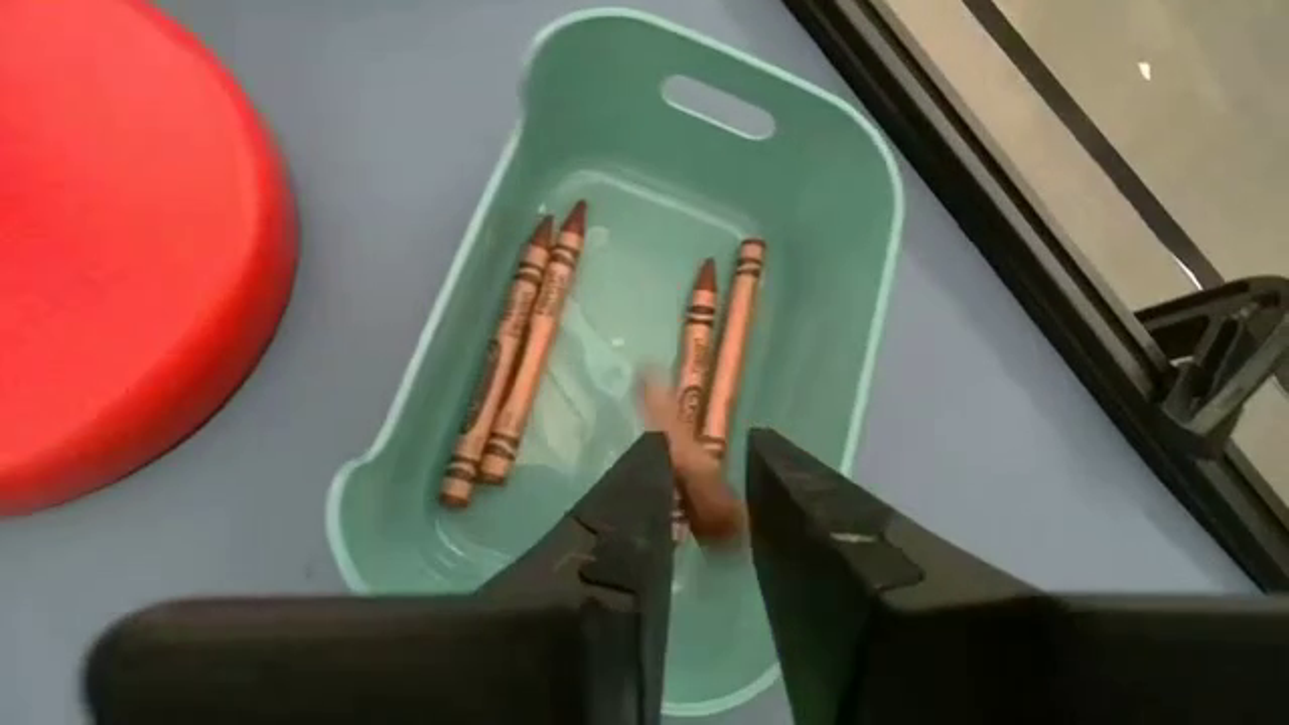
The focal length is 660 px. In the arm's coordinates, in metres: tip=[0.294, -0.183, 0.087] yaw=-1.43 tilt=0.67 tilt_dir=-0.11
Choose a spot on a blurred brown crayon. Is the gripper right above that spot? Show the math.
Blurred brown crayon: at (685, 454)
Where the gripper would land: (621, 507)
Offset right in the picture ≈ 0.017 m
Offset up in the picture ≈ 0.015 m
Picture right, in the arm's axes = (cos(yaw), sin(yaw)) = (cos(-1.43), sin(-1.43)) = (0.140, -0.990)
Picture up, in the arm's axes = (-sin(yaw), cos(yaw)) = (0.990, 0.140)
Move = offset right × picture right + offset up × picture up = 0.017 × (0.140, -0.990) + 0.015 × (0.990, 0.140) = (0.017, -0.015) m
Goal = tip + move = (0.294, -0.183) + (0.017, -0.015) = (0.311, -0.198) m
Length of the move = √(0.017² + (-0.015)²) = 0.023 m
Lined up (within 0.02 m)? 0.023 ≥ 0.02, so no
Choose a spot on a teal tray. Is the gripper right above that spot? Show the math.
Teal tray: at (846, 202)
Where the gripper would land: (621, 507)
Offset right in the picture ≈ 0.056 m
Offset up in the picture ≈ 0.082 m
Picture right, in the arm's axes = (cos(yaw), sin(yaw)) = (cos(-1.43), sin(-1.43)) = (0.140, -0.990)
Picture up, in the arm's axes = (-sin(yaw), cos(yaw)) = (0.990, 0.140)
Move = offset right × picture right + offset up × picture up = 0.056 × (0.140, -0.990) + 0.082 × (0.990, 0.140) = (0.089, -0.044) m
Goal = tip + move = (0.294, -0.183) + (0.089, -0.044) = (0.383, -0.227) m
Length of the move = √(0.089² + (-0.044)²) = 0.099 m
Lined up (within 0.02 m)? 0.099 ≥ 0.02, so no
